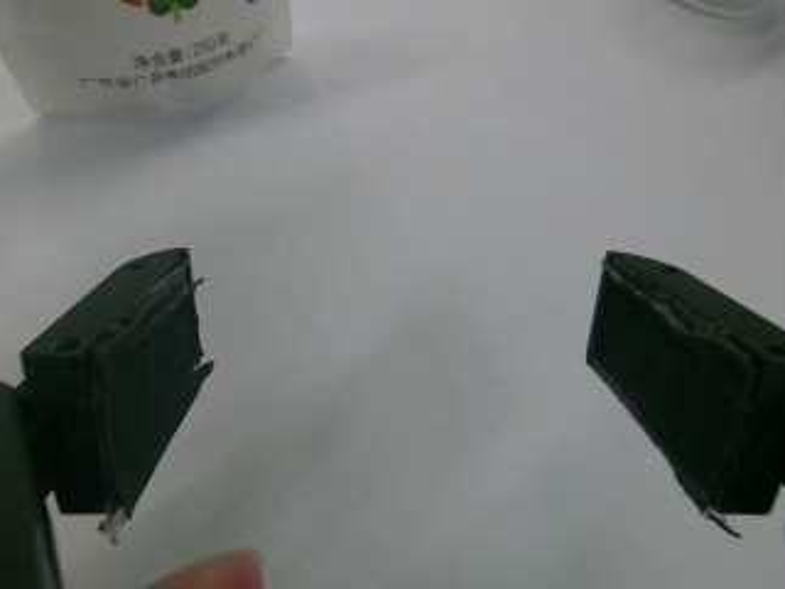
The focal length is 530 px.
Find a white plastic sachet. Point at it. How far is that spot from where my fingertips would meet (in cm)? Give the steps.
Where the fingertips would meet: pixel (408, 304), depth: about 11.2 cm
White plastic sachet: pixel (99, 55), depth: about 17.9 cm
Ahead = object depth - fingertip depth = 17.9 - 11.2 = 6.7 cm
Right of the fingertips: about -9.8 cm
Down from the fingertips: about -8.3 cm
Straight-line distance = sqrt(ahead^2 + right^2 + down^2) = sqrt(6.7^2 + (-9.8)^2 + (-8.3)^2) = 14.5 cm
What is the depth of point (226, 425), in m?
0.147
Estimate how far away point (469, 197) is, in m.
0.203
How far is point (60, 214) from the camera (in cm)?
17.8
